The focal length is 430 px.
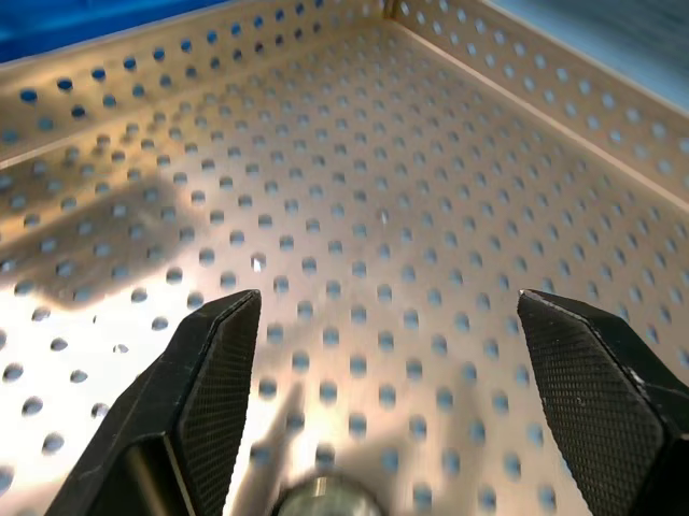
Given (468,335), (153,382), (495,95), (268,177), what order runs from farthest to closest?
(495,95) → (268,177) → (468,335) → (153,382)

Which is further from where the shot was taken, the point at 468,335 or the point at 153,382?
the point at 468,335

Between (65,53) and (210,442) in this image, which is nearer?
(210,442)

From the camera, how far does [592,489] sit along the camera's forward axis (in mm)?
69

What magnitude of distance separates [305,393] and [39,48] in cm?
19.9

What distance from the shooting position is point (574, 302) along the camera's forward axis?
3.43 inches

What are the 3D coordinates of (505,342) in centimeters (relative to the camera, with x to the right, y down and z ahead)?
(6.7, 3.4, 16.8)

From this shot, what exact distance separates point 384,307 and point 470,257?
0.05 m

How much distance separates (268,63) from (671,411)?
25.0 cm

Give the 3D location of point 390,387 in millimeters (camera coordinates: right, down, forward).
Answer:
(19, 48, 154)

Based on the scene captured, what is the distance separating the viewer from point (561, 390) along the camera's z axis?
0.267 feet

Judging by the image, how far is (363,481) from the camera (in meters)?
0.14

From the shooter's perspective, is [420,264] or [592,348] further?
[420,264]

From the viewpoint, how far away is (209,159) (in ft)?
0.67

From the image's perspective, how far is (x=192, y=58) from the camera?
22.7 cm

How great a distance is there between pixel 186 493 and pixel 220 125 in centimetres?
19.2

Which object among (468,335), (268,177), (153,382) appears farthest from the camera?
(268,177)

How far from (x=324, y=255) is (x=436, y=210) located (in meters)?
0.06

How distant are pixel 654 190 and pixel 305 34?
22.3 cm

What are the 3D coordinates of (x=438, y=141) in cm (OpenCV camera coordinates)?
(5.5, -6.3, 23.1)

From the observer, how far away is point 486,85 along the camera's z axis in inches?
10.42

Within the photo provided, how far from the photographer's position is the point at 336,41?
27.2 cm

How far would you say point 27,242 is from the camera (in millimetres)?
170
